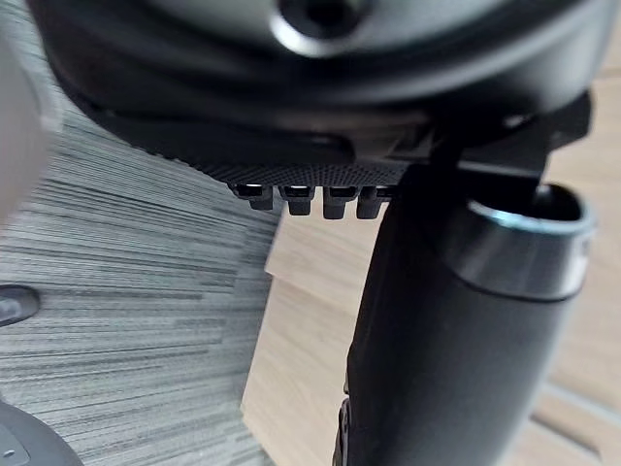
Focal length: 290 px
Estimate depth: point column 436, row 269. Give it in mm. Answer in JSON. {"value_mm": 47}
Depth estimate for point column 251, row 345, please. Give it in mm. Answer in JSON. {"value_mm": 850}
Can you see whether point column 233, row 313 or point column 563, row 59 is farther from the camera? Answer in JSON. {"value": "point column 233, row 313"}
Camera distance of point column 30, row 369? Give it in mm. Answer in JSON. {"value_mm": 502}
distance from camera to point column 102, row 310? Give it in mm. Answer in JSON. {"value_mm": 567}
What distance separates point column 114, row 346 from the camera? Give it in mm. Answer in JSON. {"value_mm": 594}
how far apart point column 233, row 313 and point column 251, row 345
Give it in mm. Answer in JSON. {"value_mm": 135}
